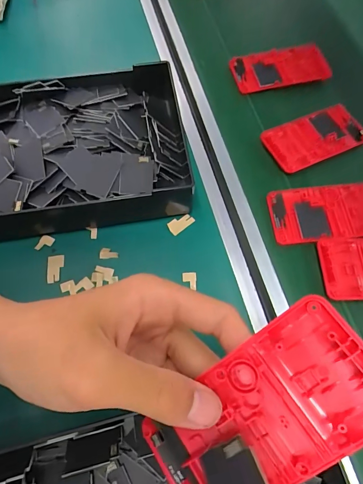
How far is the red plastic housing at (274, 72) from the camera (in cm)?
43.6
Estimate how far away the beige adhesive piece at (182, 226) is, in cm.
34.0
